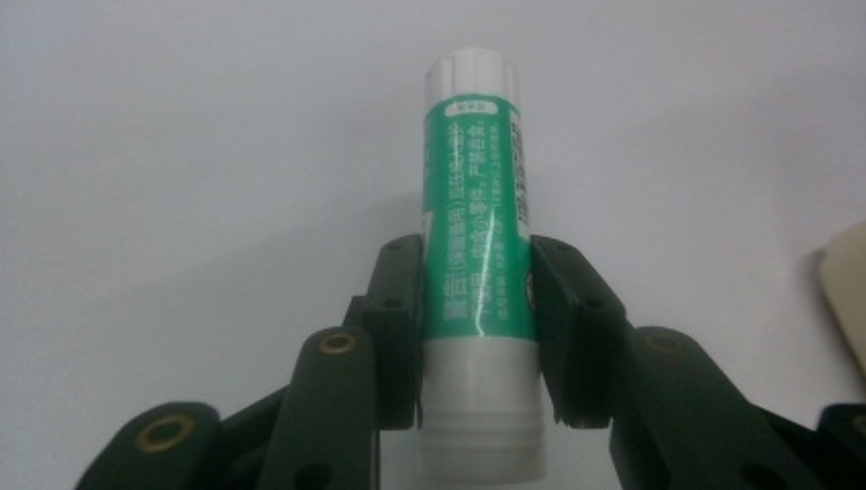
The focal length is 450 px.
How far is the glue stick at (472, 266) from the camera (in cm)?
8.6
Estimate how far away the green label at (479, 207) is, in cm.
9.4
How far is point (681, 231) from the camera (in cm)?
16.8
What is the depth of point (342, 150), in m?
0.160
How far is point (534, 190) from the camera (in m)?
0.165
